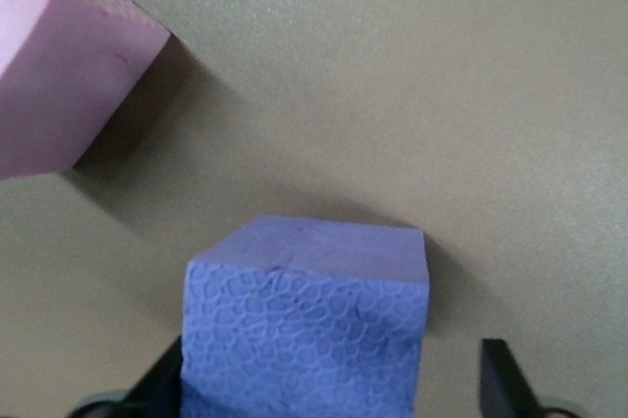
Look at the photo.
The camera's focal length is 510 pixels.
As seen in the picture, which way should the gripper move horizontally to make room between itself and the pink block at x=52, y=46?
right

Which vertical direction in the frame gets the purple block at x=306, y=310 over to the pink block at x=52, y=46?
up

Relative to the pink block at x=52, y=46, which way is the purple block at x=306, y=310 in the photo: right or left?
right

